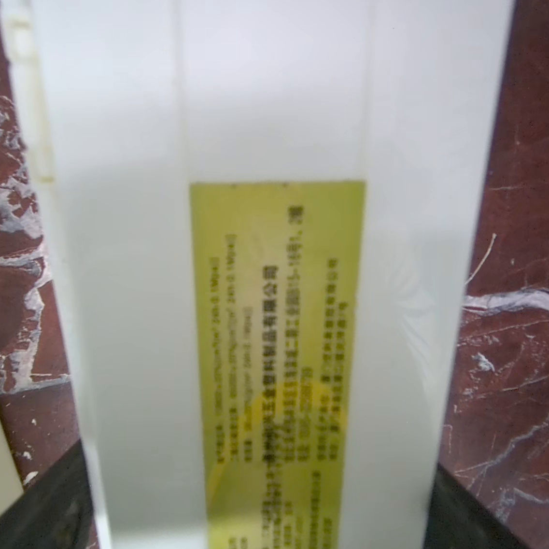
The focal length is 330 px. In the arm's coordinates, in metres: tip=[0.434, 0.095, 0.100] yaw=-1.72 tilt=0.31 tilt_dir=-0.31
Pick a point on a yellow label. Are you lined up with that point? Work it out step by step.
Yellow label: at (275, 234)
Where the gripper would land: (246, 453)
Offset right in the picture ≈ 0.003 m
Offset up in the picture ≈ 0.061 m
Picture right, in the arm's axes = (cos(yaw), sin(yaw)) = (cos(-1.72), sin(-1.72)) = (-0.149, -0.989)
Picture up, in the arm's axes = (-sin(yaw), cos(yaw)) = (0.989, -0.149)
Move = offset right × picture right + offset up × picture up = 0.003 × (-0.149, -0.989) + 0.061 × (0.989, -0.149) = (0.060, -0.012) m
Target = tip + move = (0.434, 0.095) + (0.060, -0.012) = (0.494, 0.083) m
Length of the move = √(0.060² + (-0.012)²) = 0.061 m
Lined up (within 0.02 m)? 0.061 ≥ 0.02, so no
